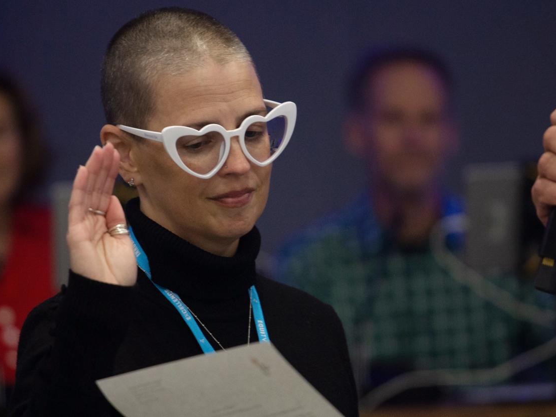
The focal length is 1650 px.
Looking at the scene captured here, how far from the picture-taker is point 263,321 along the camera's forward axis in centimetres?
336

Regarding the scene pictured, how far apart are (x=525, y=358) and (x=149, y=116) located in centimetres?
655

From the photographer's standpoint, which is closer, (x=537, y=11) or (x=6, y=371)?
(x=6, y=371)

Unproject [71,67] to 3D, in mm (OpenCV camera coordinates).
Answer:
(-1096, -751, 8727)

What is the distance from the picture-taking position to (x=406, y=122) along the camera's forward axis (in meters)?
9.08

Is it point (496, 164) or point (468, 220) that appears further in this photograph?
point (496, 164)

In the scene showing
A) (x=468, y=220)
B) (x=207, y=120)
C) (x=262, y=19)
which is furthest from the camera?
(x=262, y=19)

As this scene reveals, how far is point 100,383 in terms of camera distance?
7.91 ft

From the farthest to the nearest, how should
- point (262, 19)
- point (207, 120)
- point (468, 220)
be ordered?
point (262, 19), point (468, 220), point (207, 120)

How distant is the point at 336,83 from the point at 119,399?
6.81m

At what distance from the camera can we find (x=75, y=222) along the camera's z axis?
8.73ft

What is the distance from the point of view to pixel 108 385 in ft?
7.91

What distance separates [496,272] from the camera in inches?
346

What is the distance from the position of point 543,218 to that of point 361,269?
5847 mm

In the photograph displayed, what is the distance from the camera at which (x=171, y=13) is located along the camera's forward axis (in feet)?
10.5

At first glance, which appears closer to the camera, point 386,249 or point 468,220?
point 468,220

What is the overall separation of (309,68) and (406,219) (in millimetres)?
1005

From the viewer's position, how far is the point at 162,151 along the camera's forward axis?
121 inches

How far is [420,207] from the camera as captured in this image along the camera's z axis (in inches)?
364

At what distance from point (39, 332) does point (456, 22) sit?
6861 millimetres

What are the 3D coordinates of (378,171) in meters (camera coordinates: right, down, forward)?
(0.56, -0.21, 9.25)

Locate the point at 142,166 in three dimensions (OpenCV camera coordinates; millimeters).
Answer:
(-263, -82, 3197)

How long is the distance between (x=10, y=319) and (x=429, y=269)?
238 centimetres
